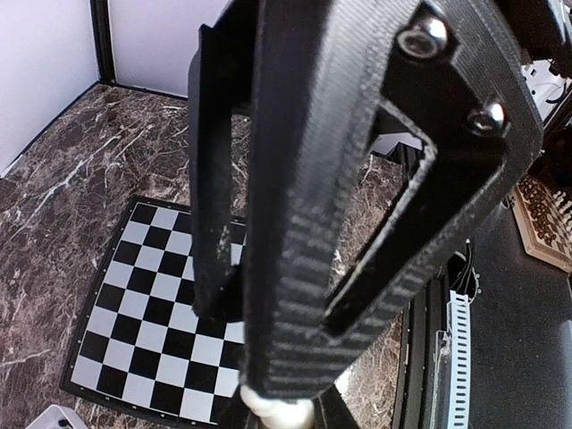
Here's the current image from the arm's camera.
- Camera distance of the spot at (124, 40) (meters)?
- 0.580 m
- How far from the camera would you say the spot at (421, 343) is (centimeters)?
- 36.8 cm
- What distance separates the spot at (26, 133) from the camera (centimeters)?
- 45.2 cm
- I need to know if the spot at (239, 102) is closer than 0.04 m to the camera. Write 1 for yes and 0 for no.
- 0
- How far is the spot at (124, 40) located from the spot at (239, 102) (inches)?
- 28.3 in
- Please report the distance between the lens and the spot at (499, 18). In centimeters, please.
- 3.5 cm
